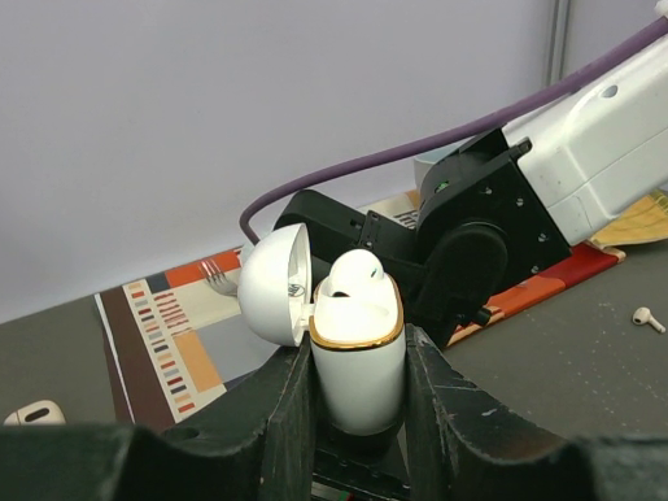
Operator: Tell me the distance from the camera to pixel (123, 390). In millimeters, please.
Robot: 487 millimetres
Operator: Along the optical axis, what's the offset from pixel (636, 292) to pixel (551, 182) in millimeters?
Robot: -318 millimetres
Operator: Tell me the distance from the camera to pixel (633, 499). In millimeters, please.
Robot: 29 millimetres
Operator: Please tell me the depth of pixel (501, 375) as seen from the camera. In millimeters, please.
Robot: 448 millimetres
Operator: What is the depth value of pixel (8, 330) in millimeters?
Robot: 601 millimetres
